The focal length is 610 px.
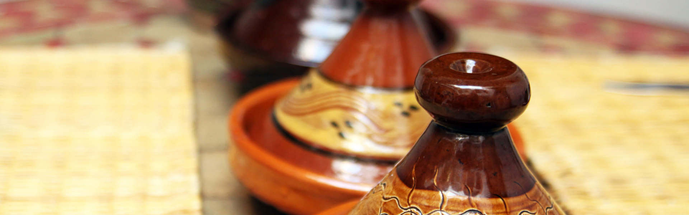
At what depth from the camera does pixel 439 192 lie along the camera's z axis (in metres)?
0.31

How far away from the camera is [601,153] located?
70cm

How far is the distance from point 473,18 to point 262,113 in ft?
2.68

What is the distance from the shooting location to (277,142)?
1.86 feet

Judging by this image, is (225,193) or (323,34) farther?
(323,34)

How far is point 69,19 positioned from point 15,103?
0.52 metres

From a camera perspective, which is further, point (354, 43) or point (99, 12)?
point (99, 12)

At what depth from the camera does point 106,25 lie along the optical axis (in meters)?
1.20

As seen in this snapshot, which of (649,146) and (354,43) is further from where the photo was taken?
(649,146)

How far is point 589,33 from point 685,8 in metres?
1.56

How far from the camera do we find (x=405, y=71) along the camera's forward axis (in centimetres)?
54

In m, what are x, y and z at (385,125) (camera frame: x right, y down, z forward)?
(0.04, 0.02, 0.53)

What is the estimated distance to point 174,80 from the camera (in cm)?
83

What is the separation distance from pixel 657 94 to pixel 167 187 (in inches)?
26.4

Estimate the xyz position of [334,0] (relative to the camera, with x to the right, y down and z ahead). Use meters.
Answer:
(-0.01, -0.14, 0.78)

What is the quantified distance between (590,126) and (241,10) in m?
0.52

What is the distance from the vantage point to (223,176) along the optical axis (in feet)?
2.13

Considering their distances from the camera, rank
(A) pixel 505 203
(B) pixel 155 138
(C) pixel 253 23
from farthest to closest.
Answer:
1. (C) pixel 253 23
2. (B) pixel 155 138
3. (A) pixel 505 203

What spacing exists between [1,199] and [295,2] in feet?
1.35

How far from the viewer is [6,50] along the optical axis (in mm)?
880

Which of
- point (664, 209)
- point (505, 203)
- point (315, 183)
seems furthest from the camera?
point (664, 209)

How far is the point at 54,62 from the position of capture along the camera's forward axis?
0.85 meters

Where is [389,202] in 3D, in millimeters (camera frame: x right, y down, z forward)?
(25, 52, 330)
